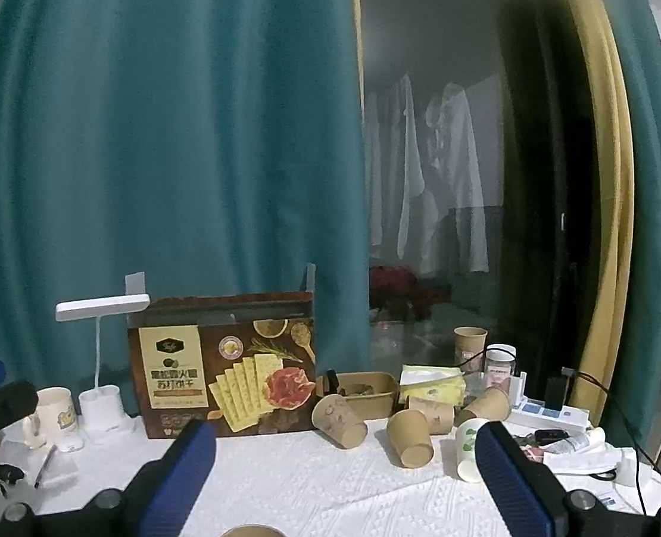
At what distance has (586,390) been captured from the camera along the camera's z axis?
2.827 ft

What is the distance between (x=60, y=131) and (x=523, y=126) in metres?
1.407

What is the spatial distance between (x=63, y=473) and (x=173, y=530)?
1.945 ft

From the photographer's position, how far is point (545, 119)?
104.5 centimetres

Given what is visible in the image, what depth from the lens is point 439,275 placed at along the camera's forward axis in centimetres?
126.2

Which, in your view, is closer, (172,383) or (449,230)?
(172,383)

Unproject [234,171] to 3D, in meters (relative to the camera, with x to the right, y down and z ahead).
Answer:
(-0.189, -0.196, 0.691)

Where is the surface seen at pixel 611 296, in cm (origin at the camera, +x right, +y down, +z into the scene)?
(80.7, 5.0, 82.6)

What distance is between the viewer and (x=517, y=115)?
1.172 metres

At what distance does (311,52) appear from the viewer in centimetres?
62.4

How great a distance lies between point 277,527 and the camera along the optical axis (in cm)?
37.3

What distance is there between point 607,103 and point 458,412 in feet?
3.188

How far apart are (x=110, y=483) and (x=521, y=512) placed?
592 millimetres

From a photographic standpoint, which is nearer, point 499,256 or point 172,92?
point 172,92

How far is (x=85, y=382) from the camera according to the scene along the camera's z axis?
25.01 inches

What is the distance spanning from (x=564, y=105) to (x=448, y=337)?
0.958 m

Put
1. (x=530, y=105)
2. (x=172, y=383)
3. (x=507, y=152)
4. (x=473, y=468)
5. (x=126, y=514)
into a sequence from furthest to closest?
(x=507, y=152) → (x=530, y=105) → (x=172, y=383) → (x=473, y=468) → (x=126, y=514)

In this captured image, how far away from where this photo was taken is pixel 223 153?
0.676 meters

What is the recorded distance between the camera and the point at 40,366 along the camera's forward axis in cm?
61.1

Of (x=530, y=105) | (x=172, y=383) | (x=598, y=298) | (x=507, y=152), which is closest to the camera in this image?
(x=172, y=383)

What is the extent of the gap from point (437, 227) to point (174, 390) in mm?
995

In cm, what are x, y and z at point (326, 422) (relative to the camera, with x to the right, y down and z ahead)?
(-0.9, 26.3, 58.6)

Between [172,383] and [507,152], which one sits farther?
[507,152]
